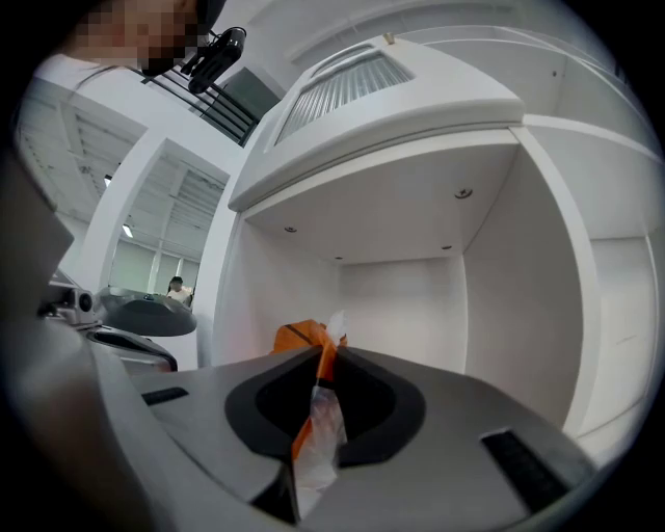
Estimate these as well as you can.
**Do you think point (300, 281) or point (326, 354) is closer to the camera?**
Point (326, 354).

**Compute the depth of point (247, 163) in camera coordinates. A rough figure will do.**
17 cm.

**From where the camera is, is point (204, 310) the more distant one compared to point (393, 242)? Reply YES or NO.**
YES.

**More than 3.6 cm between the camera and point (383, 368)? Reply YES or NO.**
YES.

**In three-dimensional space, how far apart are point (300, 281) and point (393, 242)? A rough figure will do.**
15 cm.

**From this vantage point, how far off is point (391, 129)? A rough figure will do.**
8 cm.

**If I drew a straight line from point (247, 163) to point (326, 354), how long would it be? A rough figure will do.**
24 cm.

